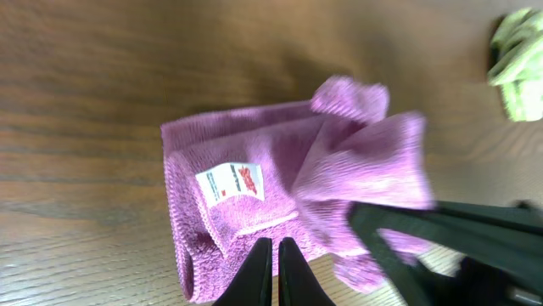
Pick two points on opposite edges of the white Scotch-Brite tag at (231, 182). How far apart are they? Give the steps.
Real size ≈ 3.3 cm
Endpoints: (200, 187), (262, 179)
Apparent size = sqrt((262 - 200)^2 + (187 - 179)^2) = 63 px
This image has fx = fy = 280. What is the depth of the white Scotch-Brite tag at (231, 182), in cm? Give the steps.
Depth = focal length * real size / apparent size = 280 * 3.3 / 63 = 14.7 cm
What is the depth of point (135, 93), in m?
0.158
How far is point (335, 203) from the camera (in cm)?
12.4
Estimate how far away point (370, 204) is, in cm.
11.6
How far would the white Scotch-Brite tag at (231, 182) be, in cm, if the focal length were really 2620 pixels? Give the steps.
Depth = focal length * real size / apparent size = 2620 * 3.3 / 63 = 137.2 cm
